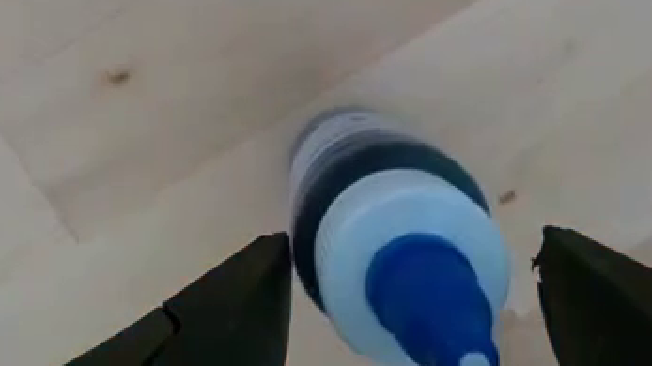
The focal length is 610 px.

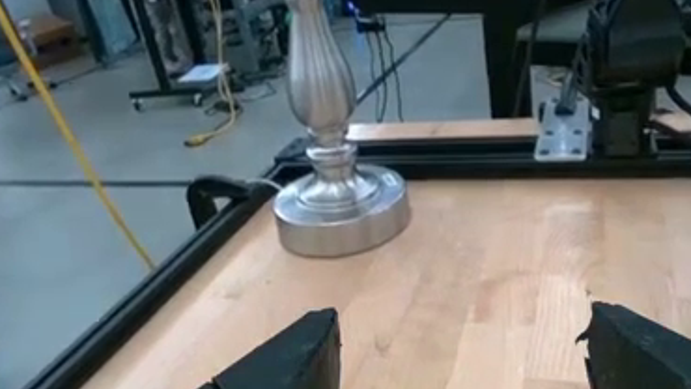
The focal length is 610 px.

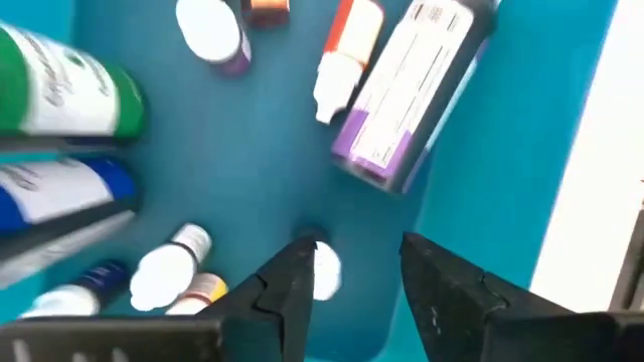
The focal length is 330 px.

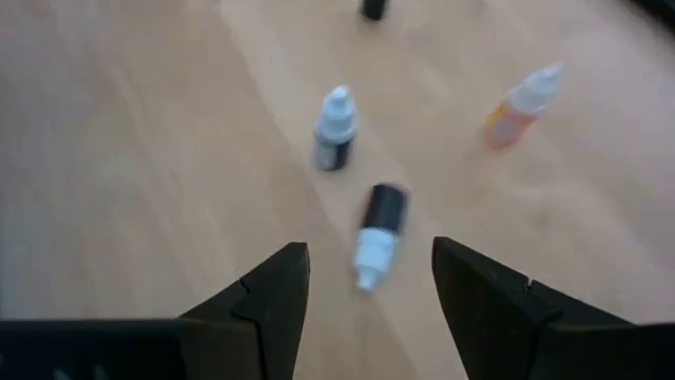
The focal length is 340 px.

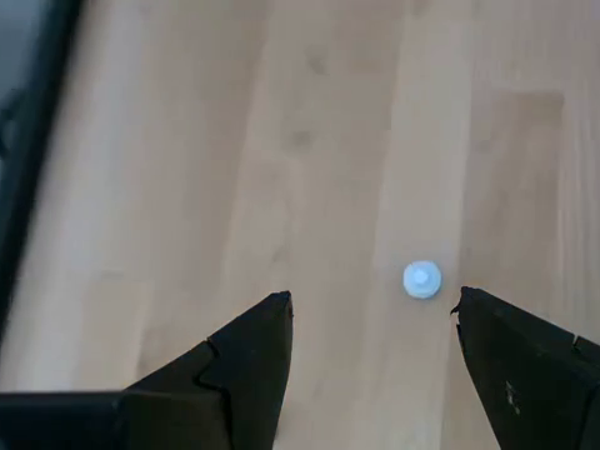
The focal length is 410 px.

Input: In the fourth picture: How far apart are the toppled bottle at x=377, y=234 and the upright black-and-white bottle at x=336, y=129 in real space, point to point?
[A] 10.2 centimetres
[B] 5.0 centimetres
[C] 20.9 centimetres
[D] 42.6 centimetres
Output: [B]
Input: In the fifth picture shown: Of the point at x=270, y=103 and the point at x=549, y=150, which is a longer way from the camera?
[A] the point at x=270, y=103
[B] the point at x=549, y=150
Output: [A]
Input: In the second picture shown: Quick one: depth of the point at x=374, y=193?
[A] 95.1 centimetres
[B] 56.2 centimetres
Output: [B]
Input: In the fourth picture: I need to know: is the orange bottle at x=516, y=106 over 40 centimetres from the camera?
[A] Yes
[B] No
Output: [B]
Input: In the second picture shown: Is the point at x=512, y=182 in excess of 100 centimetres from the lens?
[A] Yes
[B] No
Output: [B]
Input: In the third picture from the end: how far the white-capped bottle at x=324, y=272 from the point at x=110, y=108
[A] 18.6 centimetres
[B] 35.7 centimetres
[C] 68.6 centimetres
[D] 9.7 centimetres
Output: [D]
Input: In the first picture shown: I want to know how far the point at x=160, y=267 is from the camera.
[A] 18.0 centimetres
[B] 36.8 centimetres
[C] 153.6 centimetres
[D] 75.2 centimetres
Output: [A]
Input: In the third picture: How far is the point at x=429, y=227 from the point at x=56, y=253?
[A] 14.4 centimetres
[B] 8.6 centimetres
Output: [A]
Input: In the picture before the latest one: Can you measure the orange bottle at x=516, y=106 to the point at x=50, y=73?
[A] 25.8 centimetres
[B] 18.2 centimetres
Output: [A]
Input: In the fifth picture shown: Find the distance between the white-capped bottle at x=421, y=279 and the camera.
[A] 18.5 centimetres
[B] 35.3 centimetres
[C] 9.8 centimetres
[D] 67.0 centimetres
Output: [A]
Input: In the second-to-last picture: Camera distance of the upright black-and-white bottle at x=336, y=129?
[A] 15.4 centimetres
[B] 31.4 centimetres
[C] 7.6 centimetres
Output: [A]
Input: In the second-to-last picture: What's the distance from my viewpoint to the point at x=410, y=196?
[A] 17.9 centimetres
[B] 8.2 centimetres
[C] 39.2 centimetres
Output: [A]
